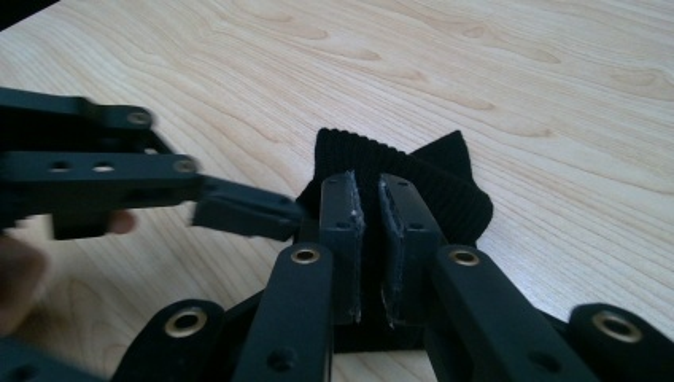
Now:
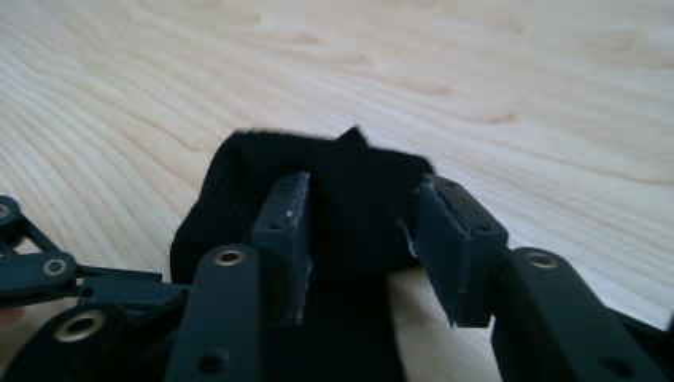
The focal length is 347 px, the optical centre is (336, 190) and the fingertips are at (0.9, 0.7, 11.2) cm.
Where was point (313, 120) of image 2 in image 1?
[378, 124]
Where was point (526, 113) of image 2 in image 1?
[561, 131]
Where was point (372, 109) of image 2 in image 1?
[429, 118]
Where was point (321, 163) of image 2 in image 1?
[395, 164]
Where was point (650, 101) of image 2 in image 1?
[667, 128]
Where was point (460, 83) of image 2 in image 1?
[504, 102]
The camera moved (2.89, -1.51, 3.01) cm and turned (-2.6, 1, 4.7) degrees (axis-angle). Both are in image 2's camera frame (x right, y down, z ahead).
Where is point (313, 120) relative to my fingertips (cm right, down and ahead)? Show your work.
Same point in image 1: (378, 124)
Lens distortion: small
With the camera's turn undone = (378, 124) rotated by (2.6, -1, -4.7) degrees = (366, 105)
Parallax in x = 366 - 313 = 53 px
Pixels from centre = 366 - 336 = 30 px
Depth = (focal length * move right - pixels from centre * move ahead) / parallax = (347 * 2.89 - 30 * 3.01) / 53 = (1002.83 - 90.3) / 53 = 912.53 / 53 = 17.2 cm
Right of the camera = (x - centre x) * depth / focal length = (313 - 336) * 17.2 / 347 = -1.1 cm
Down from the camera = (y - centre y) * depth / focal length = (120 - 190) * 17.2 / 347 = -3.5 cm
Offset = (right, down, depth) - fingertips = (-1.1, -3.5, 17.2) - (0.9, 0.7, 11.2) = (-2.0, -4.2, 6.0) cm
If I closed now, would that point be between the fingertips? no
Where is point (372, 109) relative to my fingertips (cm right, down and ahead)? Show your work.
Same point in image 1: (429, 118)
Lens distortion: small
With the camera's turn undone = (429, 118) rotated by (2.6, -1, -4.7) degrees = (417, 95)
Parallax in x = 417 - 372 = 45 px
Pixels from centre = 417 - 336 = 81 px
Depth = (focal length * move right - pixels from centre * move ahead) / parallax = (347 * 2.89 - 81 * 3.01) / 45 = (1002.83 - 243.81) / 45 = 759.02 / 45 = 16.9 cm
Right of the camera = (x - centre x) * depth / focal length = (372 - 336) * 16.9 / 347 = 1.8 cm
Down from the camera = (y - centre y) * depth / focal length = (109 - 190) * 16.9 / 347 = -3.9 cm
Offset = (right, down, depth) - fingertips = (1.8, -3.9, 16.9) - (0.9, 0.7, 11.2) = (0.9, -4.6, 5.7) cm
If I closed now, would that point be between the fingertips? no
